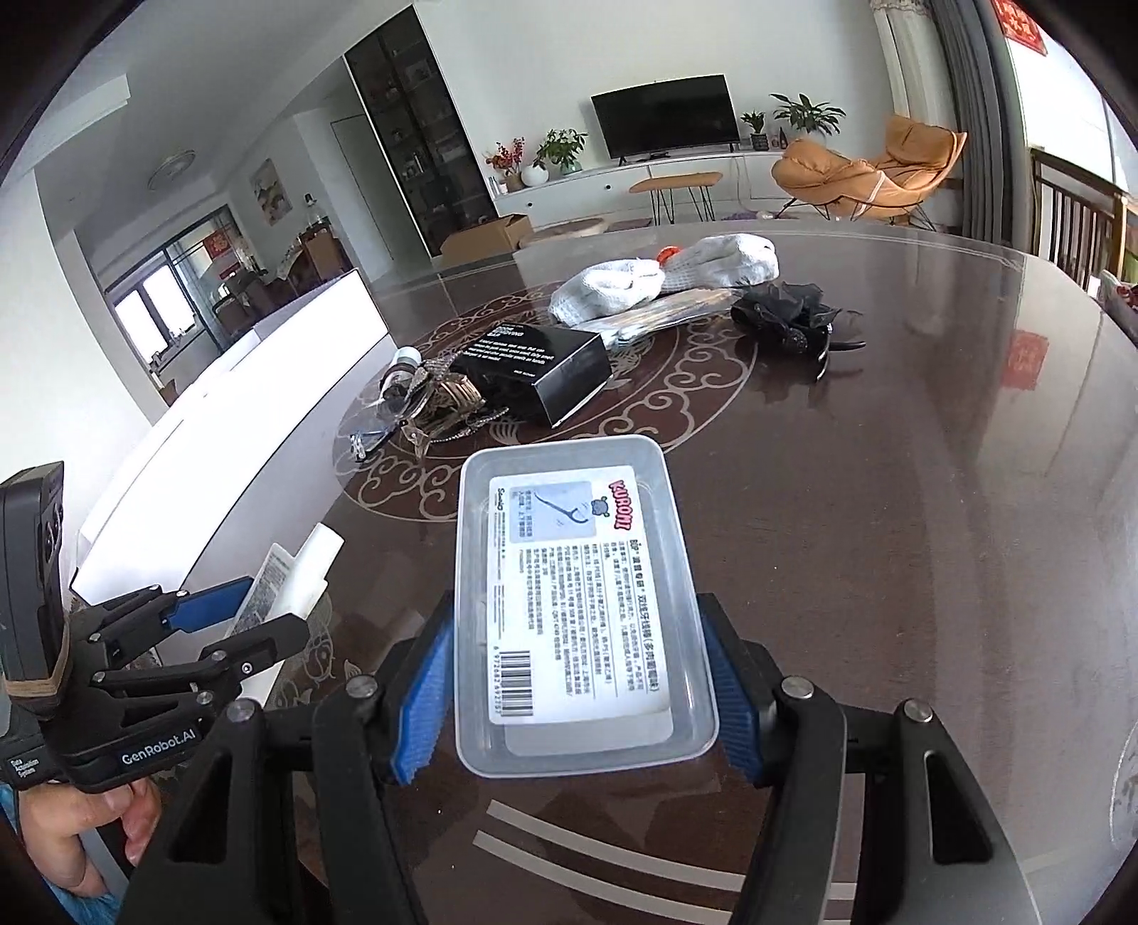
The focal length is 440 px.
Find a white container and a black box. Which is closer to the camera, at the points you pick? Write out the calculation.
White container: at (590, 676), depth: about 9.2 cm
Black box: at (535, 371), depth: about 23.8 cm
Compare the depths: 9.2 < 23.8
Closer: white container
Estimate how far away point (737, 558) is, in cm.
16.3
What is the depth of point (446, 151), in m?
2.49
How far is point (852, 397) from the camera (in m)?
0.20
